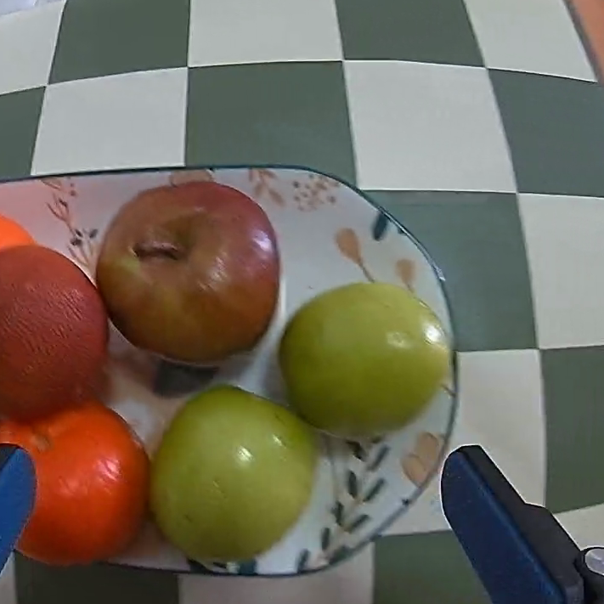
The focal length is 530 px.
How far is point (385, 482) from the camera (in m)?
0.178
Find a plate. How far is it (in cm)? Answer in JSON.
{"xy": [336, 238], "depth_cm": 20.4}
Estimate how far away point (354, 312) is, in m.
0.158
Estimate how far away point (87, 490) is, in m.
0.155
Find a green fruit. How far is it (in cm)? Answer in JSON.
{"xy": [233, 468], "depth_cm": 15.1}
